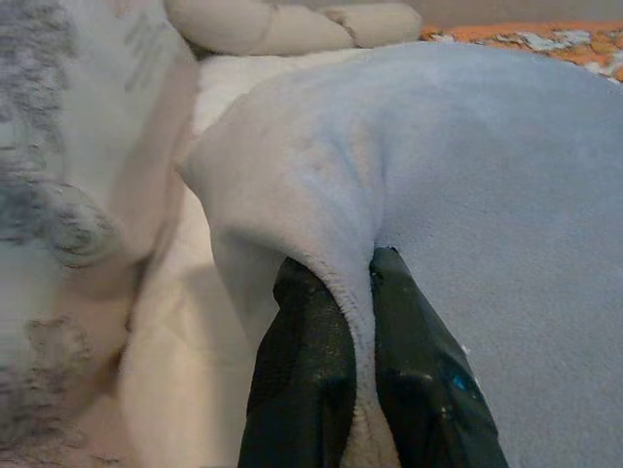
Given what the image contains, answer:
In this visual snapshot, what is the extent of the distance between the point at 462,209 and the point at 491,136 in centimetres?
3.3

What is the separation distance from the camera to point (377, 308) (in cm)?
6.9

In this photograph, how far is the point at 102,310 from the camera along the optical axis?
31.6cm

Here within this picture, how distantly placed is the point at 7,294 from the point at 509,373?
0.26 meters

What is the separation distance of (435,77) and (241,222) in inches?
3.65

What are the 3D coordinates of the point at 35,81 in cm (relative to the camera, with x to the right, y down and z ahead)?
(-22.7, -12.4, 31.7)

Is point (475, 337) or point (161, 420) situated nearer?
point (475, 337)

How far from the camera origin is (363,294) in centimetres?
6.9

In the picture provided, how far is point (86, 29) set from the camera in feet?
1.41

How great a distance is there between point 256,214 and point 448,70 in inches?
3.95

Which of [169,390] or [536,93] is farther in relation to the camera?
[169,390]

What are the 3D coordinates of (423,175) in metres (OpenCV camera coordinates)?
(0.030, -0.017, 0.113)

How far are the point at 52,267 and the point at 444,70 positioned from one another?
268 millimetres

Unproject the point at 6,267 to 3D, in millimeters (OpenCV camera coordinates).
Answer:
(-180, 18, 229)

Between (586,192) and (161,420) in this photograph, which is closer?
(586,192)

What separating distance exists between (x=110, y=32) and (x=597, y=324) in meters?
0.59

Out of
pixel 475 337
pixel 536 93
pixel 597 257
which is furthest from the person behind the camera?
pixel 536 93

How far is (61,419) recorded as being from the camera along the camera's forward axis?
237 mm

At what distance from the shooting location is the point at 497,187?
0.389 ft

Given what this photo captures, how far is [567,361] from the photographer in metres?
0.09

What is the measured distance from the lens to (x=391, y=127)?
117 millimetres

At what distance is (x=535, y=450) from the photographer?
0.250 feet

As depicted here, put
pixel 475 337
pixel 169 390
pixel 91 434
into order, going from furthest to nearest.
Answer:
pixel 169 390 → pixel 91 434 → pixel 475 337
